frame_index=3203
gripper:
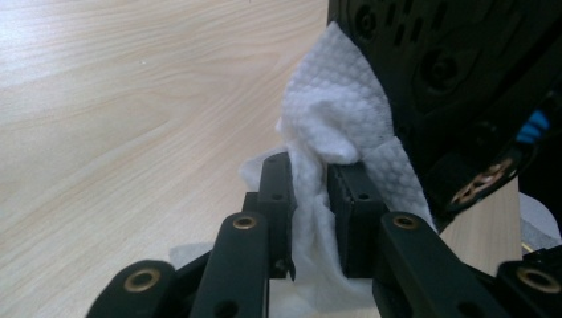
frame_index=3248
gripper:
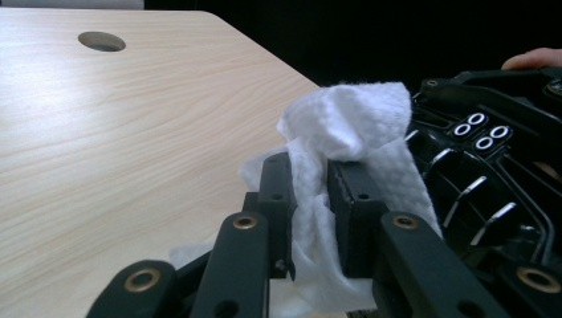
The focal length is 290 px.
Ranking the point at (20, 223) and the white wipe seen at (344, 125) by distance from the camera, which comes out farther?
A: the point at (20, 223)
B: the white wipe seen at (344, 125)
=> A
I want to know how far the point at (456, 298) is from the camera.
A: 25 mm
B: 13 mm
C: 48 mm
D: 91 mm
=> C
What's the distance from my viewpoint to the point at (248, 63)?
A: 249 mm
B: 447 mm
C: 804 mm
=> B
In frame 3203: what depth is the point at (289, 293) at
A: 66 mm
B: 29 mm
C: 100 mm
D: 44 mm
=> C
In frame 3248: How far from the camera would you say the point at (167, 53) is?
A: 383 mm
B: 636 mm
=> A
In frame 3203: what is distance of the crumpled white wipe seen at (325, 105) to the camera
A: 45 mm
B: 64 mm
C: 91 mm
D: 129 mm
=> C
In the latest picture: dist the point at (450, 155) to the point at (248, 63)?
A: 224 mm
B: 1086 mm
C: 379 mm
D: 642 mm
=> C
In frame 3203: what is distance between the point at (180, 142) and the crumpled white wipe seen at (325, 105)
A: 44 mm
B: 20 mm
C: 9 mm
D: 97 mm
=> D
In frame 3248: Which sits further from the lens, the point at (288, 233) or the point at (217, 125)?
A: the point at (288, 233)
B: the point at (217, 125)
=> B
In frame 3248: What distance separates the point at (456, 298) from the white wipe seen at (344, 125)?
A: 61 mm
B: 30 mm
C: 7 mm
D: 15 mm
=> A
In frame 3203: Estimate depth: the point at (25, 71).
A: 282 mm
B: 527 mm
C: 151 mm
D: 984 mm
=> C
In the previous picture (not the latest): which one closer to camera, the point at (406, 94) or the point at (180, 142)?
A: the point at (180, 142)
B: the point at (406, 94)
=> B
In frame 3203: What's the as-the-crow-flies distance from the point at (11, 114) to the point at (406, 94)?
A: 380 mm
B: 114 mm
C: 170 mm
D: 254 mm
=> C
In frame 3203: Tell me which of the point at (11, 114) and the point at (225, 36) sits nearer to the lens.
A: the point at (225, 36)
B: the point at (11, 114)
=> B
